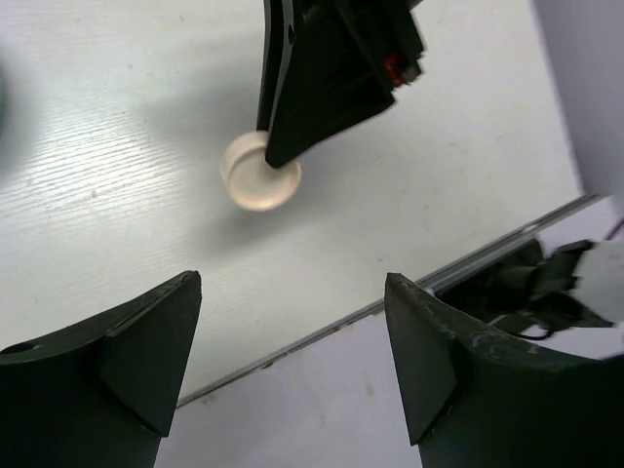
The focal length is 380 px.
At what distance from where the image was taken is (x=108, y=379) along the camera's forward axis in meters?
0.083

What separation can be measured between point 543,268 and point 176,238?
0.390 m

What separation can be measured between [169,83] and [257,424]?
342 millimetres

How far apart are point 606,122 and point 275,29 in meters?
0.609

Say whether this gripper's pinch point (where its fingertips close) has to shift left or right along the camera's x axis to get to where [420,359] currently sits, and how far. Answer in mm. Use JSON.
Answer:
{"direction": "right", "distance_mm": 36}

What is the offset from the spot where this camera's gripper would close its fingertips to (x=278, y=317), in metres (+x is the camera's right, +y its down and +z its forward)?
(-0.022, 0.065, 0.245)

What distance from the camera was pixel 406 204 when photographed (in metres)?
0.462

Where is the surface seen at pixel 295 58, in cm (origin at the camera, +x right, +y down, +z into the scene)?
(-0.4, -8.4, 17.9)

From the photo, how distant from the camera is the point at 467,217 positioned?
49.9cm

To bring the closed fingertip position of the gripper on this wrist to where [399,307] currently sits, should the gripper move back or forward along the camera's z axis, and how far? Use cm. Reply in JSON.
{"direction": "back", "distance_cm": 2.4}

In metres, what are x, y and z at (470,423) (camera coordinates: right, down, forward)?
(0.031, 0.035, 0.071)

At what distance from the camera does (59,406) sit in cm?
6.7

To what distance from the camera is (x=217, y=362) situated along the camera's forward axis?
14.55 inches

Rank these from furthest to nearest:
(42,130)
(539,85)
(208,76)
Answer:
(539,85), (208,76), (42,130)

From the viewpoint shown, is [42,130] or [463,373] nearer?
[463,373]

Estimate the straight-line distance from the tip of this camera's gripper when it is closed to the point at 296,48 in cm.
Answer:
10.7

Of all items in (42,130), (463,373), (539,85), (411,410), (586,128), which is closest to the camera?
(463,373)

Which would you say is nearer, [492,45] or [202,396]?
[202,396]

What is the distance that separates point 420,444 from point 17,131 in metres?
0.369

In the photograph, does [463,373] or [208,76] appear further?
[208,76]

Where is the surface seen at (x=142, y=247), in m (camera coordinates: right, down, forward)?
(-0.147, 0.008, 0.346)

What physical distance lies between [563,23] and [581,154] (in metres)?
0.203

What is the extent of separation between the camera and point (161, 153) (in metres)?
0.355

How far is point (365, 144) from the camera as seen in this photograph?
44.1 centimetres

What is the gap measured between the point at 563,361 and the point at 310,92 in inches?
6.66

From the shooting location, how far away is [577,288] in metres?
0.361

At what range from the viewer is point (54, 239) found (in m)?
0.319
